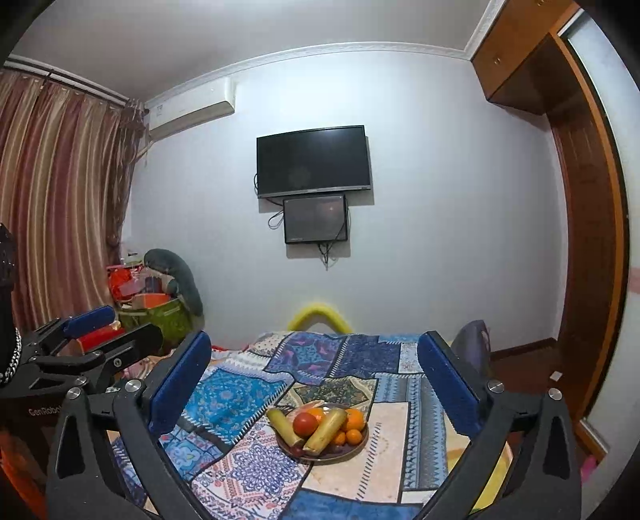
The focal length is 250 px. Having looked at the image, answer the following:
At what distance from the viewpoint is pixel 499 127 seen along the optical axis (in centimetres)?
126.7

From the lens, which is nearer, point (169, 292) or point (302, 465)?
point (302, 465)

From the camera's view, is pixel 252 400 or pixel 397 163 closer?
pixel 252 400

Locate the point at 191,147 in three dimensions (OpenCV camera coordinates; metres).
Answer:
(-0.993, -0.963, 1.680)

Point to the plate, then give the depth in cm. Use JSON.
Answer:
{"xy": [352, 452], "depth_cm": 37.6}

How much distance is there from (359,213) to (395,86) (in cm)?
102.7

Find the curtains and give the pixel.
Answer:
(60, 200)

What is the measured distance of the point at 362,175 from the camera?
4.704 feet

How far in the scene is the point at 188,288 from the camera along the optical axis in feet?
5.412

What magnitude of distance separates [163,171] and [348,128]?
5.119 feet

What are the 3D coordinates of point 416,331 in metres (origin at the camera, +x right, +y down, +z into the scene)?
(0.707, 0.453, 1.543)

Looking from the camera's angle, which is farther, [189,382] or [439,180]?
[439,180]

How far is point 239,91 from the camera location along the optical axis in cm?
156.2

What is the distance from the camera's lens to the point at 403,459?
0.336 metres

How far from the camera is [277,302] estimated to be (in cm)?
167.8

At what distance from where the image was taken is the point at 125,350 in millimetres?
97

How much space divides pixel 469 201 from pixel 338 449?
1.633m

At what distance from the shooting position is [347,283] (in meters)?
1.588

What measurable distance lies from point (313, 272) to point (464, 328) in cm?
109.9
